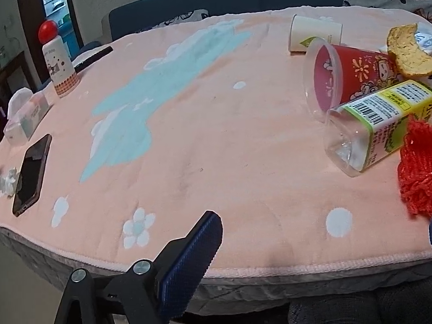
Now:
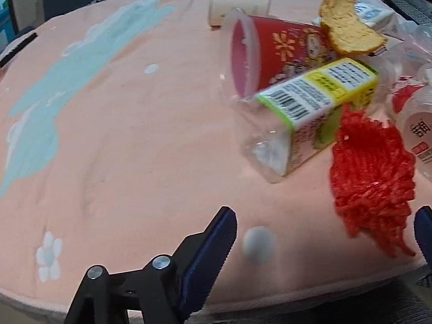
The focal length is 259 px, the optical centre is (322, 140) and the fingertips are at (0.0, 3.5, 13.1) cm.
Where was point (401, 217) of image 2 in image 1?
out of view
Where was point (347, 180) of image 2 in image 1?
[411, 173]
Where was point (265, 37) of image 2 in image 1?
[346, 63]
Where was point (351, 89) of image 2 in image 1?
[414, 104]
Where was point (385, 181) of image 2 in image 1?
out of view
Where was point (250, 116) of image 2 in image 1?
[337, 122]
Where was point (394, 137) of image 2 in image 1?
out of view
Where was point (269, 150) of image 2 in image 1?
[351, 149]
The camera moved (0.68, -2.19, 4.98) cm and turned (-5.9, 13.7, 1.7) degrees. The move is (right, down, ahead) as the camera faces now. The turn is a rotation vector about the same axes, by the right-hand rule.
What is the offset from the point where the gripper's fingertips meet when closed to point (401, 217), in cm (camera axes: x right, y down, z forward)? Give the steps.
Same point in image 1: out of view, so can't triangulate
Depth ≈ 14.4 cm
Right of the camera ≈ 4.6 cm
Down from the camera ≈ 4.6 cm
Offset = (right, down, depth) - fingertips = (4.6, 4.6, 14.4) - (0.0, 3.5, 13.1) = (4.6, 1.1, 1.3) cm
Is that point where the fingertips would close? maybe
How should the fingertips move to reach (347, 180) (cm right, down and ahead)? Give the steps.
Same point in image 1: (411, 173)
Lens distortion: small
Without the rotation = (411, 173) rotated by (5.9, -13.7, -1.7) degrees = (346, 143)
Parallax in y = 143 - 180 = -37 px
Pixels from centre = 143 - 140 = 3 px
Depth = (focal length × move down - pixels from centre × move ahead) / parallax = (259 × (-2.19) - 3 × 4.98) / (-37) = (-567.21 - 14.94) / (-37) = -582.15 / (-37) = 15.7 cm
Right of the camera = (x - centre x) × depth / focal length = (347 - 322) × 15.7 / 259 = 1.5 cm
Down from the camera = (y - centre y) × depth / focal length = (180 - 140) × 15.7 / 259 = 2.4 cm
Offset = (right, down, depth) - fingertips = (1.5, 2.4, 15.7) - (0.0, 3.5, 13.1) = (1.5, -1.1, 2.6) cm
Is that point where the fingertips would close? no
